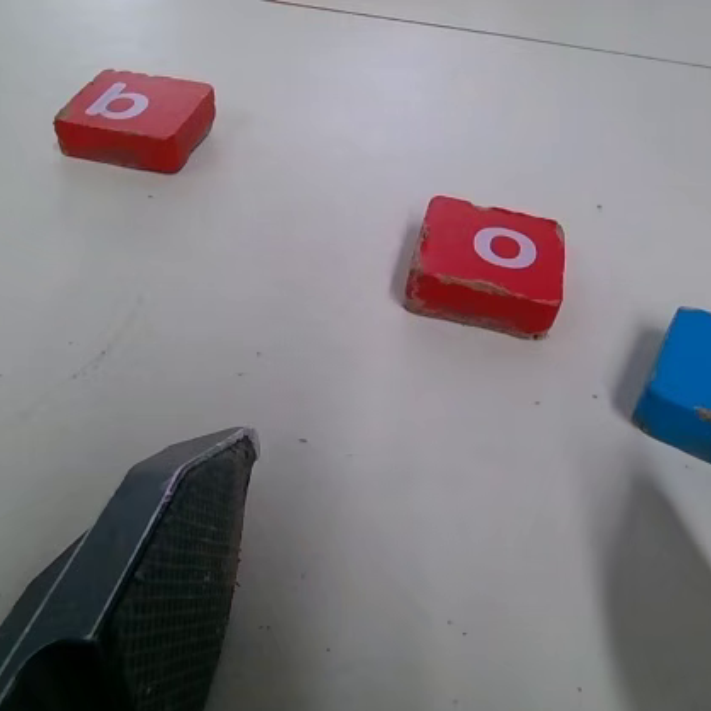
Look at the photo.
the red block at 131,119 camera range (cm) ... 16.0
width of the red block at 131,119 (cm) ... 3.5
